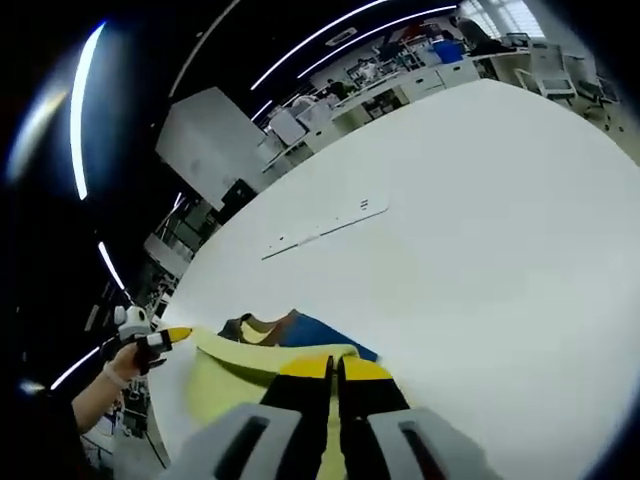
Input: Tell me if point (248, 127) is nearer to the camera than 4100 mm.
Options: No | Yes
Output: Yes
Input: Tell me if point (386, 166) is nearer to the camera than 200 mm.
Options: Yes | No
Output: No
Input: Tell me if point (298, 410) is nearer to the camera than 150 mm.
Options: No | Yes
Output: Yes
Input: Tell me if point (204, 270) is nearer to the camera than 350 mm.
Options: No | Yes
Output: No
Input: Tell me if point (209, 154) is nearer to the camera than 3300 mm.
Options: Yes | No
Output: Yes
